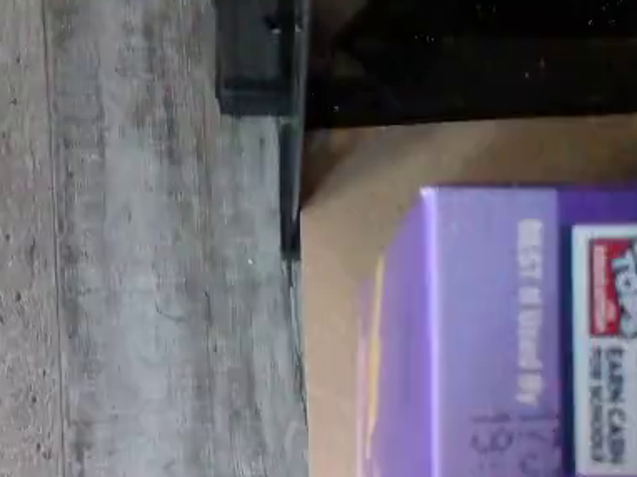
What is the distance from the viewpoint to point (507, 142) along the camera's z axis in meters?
0.307

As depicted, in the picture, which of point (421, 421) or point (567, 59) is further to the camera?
point (567, 59)

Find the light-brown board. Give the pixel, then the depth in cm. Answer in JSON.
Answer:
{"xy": [347, 199], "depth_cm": 30.4}

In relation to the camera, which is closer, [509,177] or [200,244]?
[509,177]

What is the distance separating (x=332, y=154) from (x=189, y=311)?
0.325 feet

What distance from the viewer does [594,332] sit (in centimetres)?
10.0

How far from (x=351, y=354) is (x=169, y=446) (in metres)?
0.103

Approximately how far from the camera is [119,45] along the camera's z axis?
1.259 feet

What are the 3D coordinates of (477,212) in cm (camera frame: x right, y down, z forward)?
(1.6, -0.3, 10.2)

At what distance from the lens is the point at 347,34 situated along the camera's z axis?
0.803 ft

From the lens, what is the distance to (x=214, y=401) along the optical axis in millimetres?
368

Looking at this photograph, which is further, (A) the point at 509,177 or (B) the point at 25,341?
(B) the point at 25,341

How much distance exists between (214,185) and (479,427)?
0.942ft

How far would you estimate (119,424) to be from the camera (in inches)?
14.37

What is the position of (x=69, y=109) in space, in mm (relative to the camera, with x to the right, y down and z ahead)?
(-94, -48, 380)

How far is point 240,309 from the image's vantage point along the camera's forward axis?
1.224 ft

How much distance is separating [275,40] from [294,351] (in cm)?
11.9

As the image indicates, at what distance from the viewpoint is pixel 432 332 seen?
102 mm
